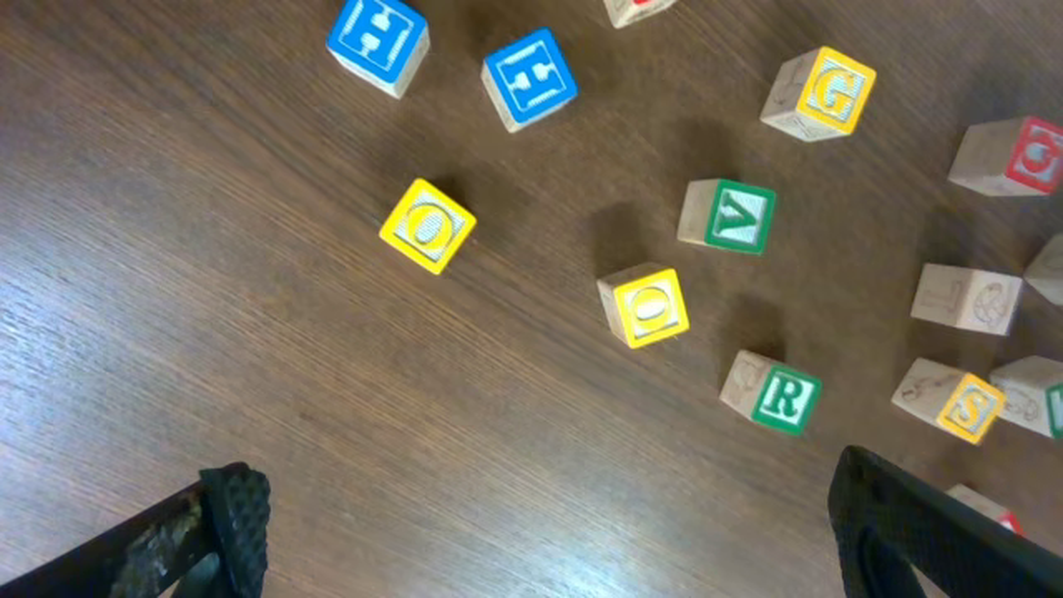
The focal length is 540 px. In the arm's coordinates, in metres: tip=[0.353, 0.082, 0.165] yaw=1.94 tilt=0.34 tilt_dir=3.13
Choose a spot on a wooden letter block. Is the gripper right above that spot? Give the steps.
Wooden letter block: pixel (1005, 165)
Spot straight below the gripper: (483, 317)
Error right in the image: about 0.253 m
Error up in the image: about 0.078 m
Image right, in the arm's axes = (cos(yaw), sin(yaw)) = (cos(1.94), sin(1.94)) = (-0.361, 0.933)
Image up, in the arm's axes = (-sin(yaw), cos(yaw)) = (-0.933, -0.361)
Move = error right * image right + error up * image up = 0.253 * (-0.361, 0.933) + 0.078 * (-0.933, -0.361) = (-0.164, 0.208) m
Goal = tip + move = (0.353, 0.082) + (-0.164, 0.208) = (0.189, 0.290) m
Length of the move = sqrt((-0.164)^2 + 0.208^2) = 0.265 m
Lined up (within 0.02 m)? 0.265 >= 0.02, so no
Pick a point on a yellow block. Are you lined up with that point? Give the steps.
Yellow block: pixel (429, 225)
Spot straight below the gripper: (483, 317)
Error right in the image: about -0.023 m
Error up in the image: about 0.045 m
Image right, in the arm's axes = (cos(yaw), sin(yaw)) = (cos(1.94), sin(1.94)) = (-0.361, 0.933)
Image up, in the arm's axes = (-sin(yaw), cos(yaw)) = (-0.933, -0.361)
Move = error right * image right + error up * image up = -0.023 * (-0.361, 0.933) + 0.045 * (-0.933, -0.361) = (-0.034, -0.038) m
Goal = tip + move = (0.353, 0.082) + (-0.034, -0.038) = (0.319, 0.044) m
Length of the move = sqrt((-0.034)^2 + (-0.038)^2) = 0.051 m
Lined up (within 0.02 m)? 0.051 >= 0.02, so no
